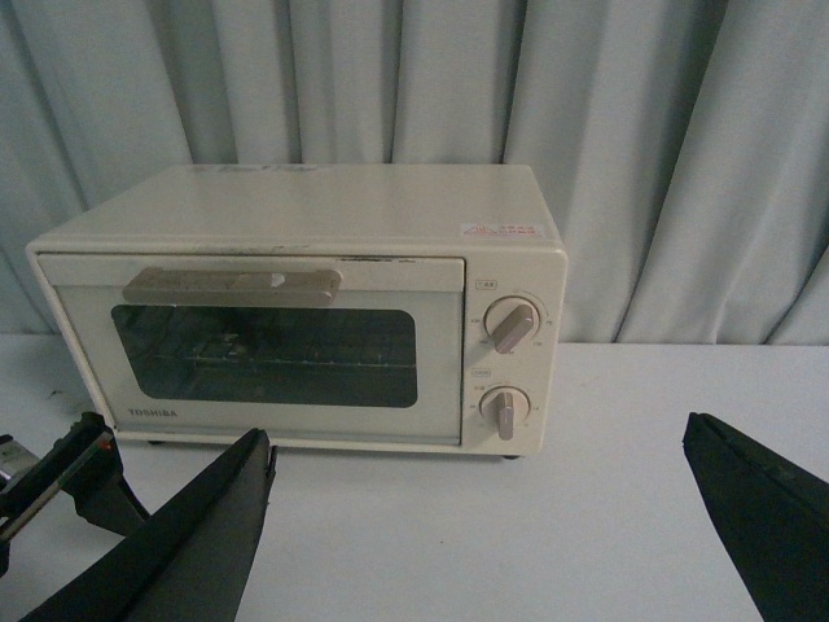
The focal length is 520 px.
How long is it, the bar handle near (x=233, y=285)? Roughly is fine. Looks like 13 centimeters.
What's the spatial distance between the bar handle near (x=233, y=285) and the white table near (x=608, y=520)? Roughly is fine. ~32 centimeters
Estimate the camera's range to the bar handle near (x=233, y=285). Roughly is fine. 32 centimeters, roughly.
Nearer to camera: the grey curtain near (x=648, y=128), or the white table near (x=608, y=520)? The white table is nearer the lens.
